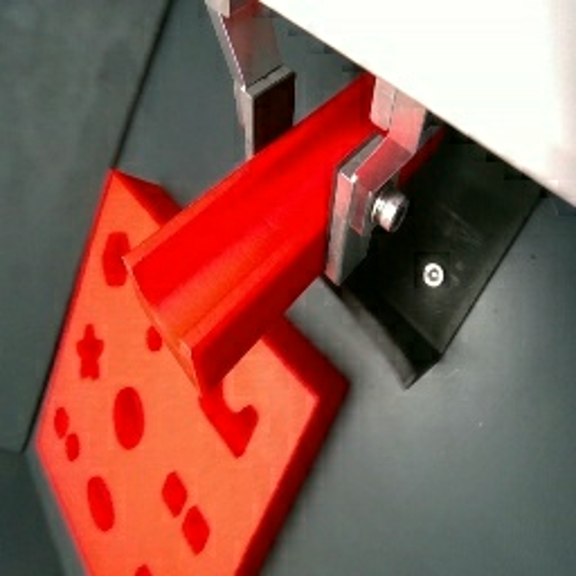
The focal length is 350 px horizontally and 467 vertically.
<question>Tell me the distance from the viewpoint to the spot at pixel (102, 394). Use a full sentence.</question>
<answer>Relative to the camera, the spot at pixel (102, 394) sits at a depth of 292 millimeters.</answer>
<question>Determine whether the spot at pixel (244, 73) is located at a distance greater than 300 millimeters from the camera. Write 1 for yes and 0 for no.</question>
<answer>0</answer>
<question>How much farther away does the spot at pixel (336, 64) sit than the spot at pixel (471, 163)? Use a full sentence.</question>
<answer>Behind the spot at pixel (471, 163), at a greater camera distance, sits the spot at pixel (336, 64), by 53 millimeters.</answer>
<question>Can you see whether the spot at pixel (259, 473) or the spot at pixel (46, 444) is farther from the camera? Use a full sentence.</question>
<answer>Comparing the spot at pixel (46, 444) and the spot at pixel (259, 473), the more distant object is the spot at pixel (46, 444).</answer>
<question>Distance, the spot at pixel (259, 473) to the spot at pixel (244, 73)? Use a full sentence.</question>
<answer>The direct distance between the spot at pixel (259, 473) and the spot at pixel (244, 73) works out to 160 millimeters.</answer>
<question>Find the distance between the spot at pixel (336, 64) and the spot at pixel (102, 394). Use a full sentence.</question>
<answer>A straight line from the spot at pixel (336, 64) to the spot at pixel (102, 394) would be 266 millimeters long.</answer>
